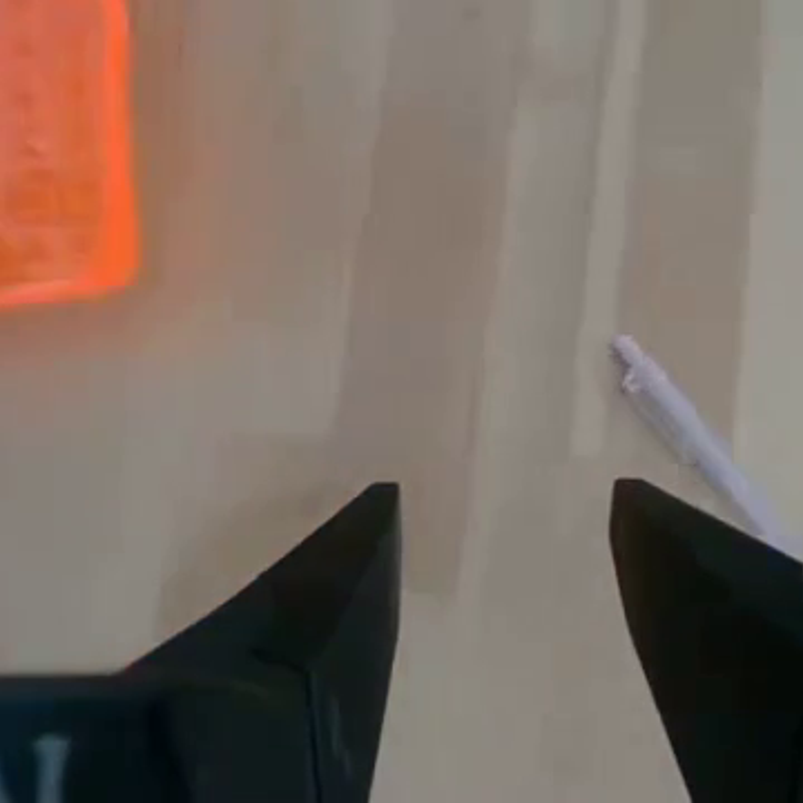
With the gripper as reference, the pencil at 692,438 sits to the right.
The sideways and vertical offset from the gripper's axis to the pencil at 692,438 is 3.1 in to the right and 1.8 in down.
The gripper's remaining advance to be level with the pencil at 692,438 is 5.5 in.
